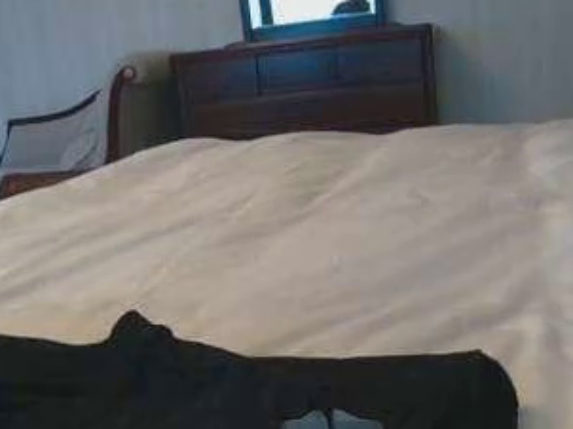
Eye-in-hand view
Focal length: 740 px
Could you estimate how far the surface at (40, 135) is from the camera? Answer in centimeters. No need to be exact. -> 402 centimeters.
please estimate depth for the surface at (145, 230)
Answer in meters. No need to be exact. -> 0.92 meters.
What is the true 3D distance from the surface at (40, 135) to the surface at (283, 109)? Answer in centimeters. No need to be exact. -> 148 centimeters.
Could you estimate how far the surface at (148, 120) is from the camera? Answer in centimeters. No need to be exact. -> 347 centimeters.
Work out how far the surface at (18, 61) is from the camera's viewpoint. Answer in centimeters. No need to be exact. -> 411 centimeters.
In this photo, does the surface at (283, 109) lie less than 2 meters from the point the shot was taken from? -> No.
